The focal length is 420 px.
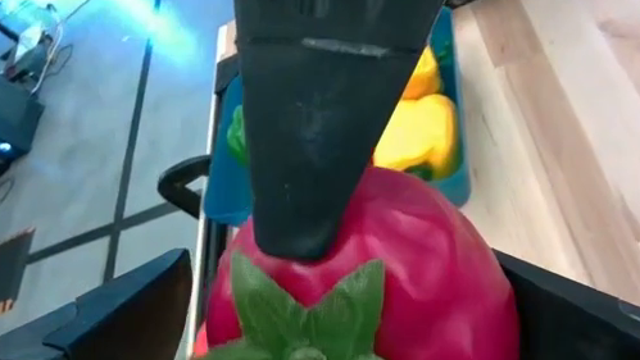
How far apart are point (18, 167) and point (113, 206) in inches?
53.19

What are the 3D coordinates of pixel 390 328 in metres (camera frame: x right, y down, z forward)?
(0.012, 0.026, 0.073)

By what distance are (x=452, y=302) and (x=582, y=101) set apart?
356 mm

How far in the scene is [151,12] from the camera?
294.4 cm

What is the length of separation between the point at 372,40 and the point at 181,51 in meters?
2.662

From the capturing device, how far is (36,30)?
3614 millimetres

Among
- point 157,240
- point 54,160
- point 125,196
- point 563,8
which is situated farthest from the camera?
point 54,160

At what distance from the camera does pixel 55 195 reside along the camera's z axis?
2393 millimetres

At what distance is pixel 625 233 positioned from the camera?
11.88 inches

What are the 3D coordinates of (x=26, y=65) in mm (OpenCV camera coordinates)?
(-2488, -968, 3370)

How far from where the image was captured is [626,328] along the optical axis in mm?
66

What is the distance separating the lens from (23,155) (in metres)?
2.862

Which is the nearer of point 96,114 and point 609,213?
point 609,213

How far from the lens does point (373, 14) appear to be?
0.064 m

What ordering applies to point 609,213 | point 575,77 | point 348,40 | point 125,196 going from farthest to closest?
point 125,196, point 575,77, point 609,213, point 348,40

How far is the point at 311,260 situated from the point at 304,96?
0.095ft

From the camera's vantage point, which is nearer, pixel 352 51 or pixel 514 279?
pixel 352 51

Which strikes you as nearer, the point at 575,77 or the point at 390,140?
the point at 390,140

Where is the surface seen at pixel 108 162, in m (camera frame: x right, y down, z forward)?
(-1.201, -0.102, 2.279)

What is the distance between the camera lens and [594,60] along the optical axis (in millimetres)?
372

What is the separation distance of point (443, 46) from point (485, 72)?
0.175 feet

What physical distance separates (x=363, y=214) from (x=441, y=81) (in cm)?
34.2

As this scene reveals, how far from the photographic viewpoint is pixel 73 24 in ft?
11.635
